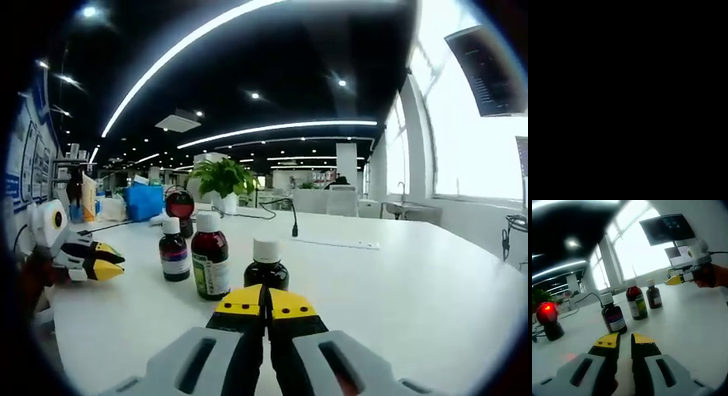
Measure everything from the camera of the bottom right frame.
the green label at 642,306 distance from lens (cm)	24.8
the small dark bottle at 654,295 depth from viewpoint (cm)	28.9
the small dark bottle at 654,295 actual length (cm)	10.5
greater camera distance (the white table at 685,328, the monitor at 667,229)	monitor
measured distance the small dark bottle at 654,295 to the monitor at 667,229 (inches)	41.0
